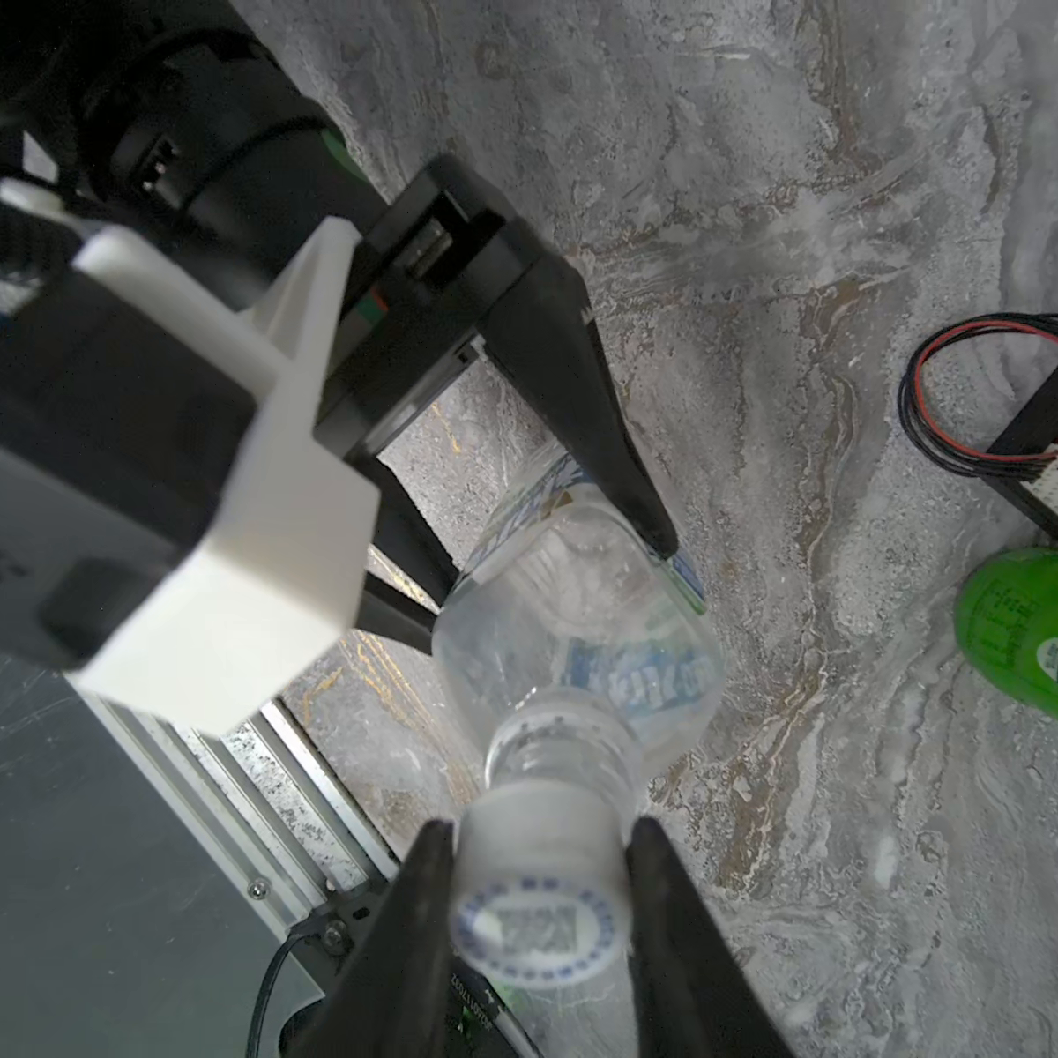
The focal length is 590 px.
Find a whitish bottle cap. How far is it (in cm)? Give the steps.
Location: (539, 920)
Endpoints: (452, 884), (628, 884)
Size in pixels = 628 - 452 = 176 px
Actual size ≈ 2.4 cm
Depth = focal length * actual size / size in pixels = 590 * 2.4 / 176 = 8.0 cm
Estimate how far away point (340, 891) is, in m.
0.345
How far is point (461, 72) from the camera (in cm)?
24.7
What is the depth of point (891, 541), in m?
0.293
